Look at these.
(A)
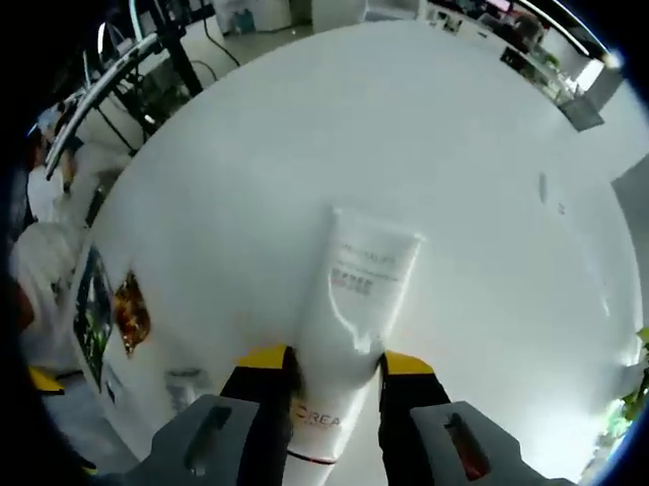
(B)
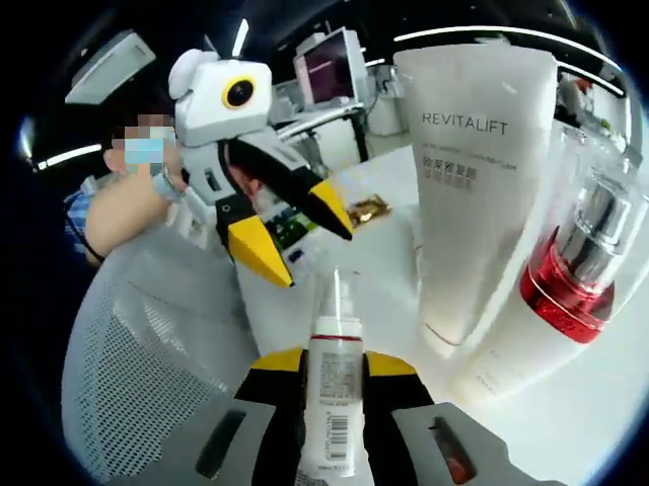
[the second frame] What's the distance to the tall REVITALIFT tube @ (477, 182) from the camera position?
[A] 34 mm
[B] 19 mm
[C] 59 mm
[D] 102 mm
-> C
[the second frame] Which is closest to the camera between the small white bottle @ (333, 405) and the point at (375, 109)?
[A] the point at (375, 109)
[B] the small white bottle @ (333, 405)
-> B
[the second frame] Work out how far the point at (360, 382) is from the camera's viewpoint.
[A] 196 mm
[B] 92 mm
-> B
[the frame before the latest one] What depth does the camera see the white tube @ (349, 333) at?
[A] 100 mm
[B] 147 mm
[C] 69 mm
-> A
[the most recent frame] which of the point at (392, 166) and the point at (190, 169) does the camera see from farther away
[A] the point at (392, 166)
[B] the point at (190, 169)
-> A
